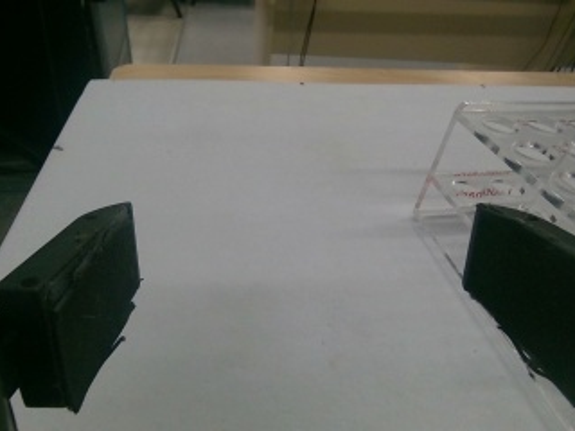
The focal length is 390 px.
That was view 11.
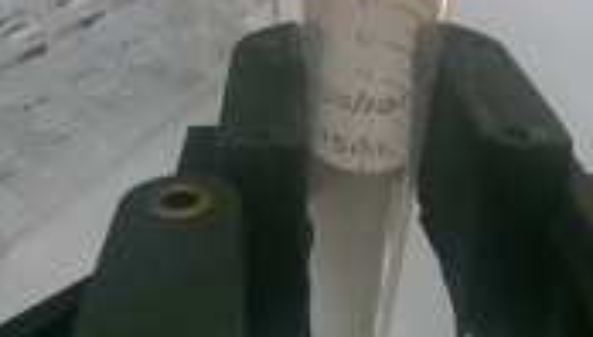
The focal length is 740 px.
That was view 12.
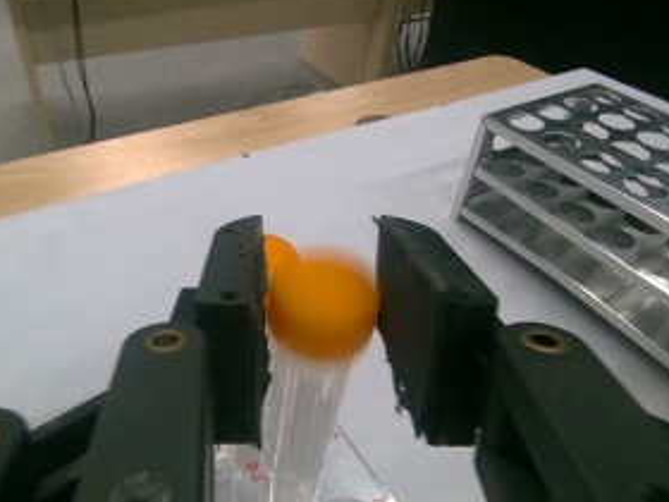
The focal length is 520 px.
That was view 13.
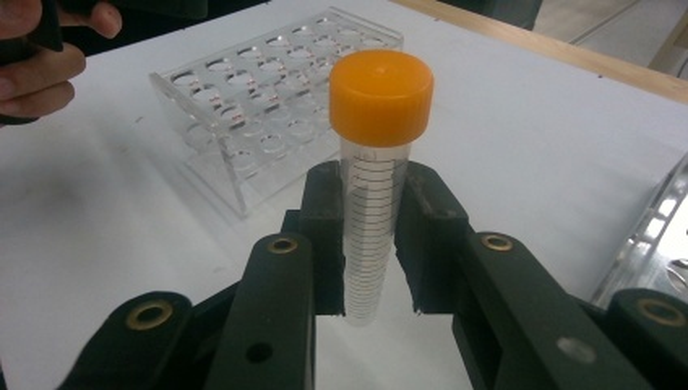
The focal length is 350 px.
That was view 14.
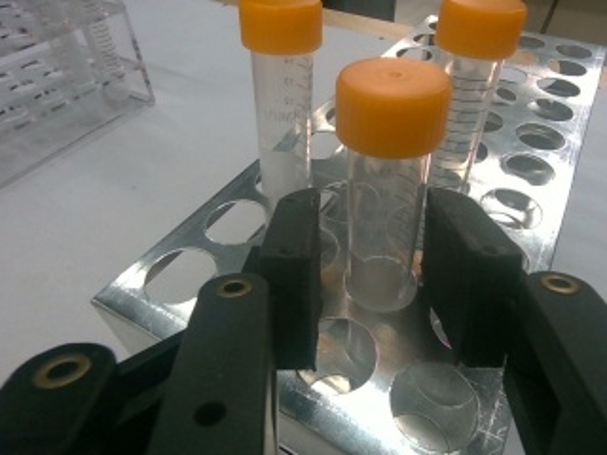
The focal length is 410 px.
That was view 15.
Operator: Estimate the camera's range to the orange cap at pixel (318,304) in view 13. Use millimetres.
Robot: 95 millimeters
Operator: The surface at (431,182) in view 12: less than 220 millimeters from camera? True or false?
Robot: True
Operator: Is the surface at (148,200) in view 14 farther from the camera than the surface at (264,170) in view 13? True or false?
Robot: False
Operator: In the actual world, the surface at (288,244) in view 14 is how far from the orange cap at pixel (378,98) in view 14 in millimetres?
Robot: 33 millimeters
